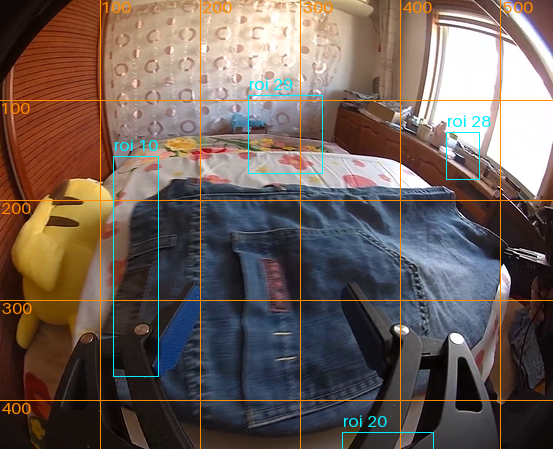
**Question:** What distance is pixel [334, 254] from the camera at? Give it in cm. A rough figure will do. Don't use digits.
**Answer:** eighteen centimetres

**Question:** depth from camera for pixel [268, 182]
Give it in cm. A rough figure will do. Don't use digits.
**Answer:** thirty-one centimetres

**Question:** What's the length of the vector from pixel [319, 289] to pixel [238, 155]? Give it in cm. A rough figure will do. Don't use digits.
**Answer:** thirty centimetres

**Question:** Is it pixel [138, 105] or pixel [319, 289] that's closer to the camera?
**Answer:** pixel [319, 289]

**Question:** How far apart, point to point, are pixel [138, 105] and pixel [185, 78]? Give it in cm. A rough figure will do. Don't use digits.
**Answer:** forty-nine centimetres

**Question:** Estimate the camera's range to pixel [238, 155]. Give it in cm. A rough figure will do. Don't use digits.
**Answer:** thirty-seven centimetres

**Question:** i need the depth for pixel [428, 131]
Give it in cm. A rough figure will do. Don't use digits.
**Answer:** one hundred twenty-two centimetres

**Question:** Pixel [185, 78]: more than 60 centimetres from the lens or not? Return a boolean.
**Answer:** true

